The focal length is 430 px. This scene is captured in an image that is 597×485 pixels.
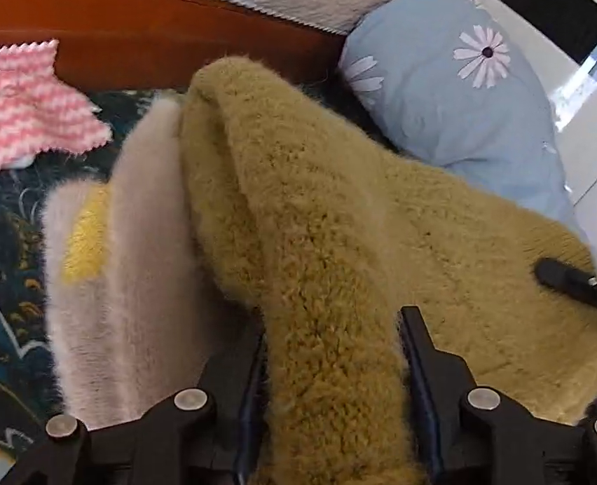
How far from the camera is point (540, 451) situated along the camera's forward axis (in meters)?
0.061

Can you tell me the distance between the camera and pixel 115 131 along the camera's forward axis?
1.286 feet

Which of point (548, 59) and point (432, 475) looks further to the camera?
point (548, 59)

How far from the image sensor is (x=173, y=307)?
0.124m

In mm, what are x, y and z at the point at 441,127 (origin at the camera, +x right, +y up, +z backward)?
(249, 200, -699)

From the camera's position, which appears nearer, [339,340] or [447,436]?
[447,436]

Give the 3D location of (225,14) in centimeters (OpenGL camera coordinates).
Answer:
(-9.8, 28.6, -48.3)

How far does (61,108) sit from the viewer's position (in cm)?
33.7

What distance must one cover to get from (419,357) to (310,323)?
27mm

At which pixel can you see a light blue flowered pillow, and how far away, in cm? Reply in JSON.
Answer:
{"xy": [460, 85], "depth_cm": 69.6}

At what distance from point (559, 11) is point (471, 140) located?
1.281 metres

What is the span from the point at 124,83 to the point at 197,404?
0.469m

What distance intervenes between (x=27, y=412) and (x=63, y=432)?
0.509 ft

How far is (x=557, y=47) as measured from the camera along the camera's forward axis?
141.0cm

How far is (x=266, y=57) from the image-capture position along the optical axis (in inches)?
25.04

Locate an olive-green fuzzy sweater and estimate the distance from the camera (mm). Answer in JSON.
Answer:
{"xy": [333, 232], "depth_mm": 117}

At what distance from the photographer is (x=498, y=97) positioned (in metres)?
0.702

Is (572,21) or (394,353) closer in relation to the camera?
(394,353)

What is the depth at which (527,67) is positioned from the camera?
0.776 meters
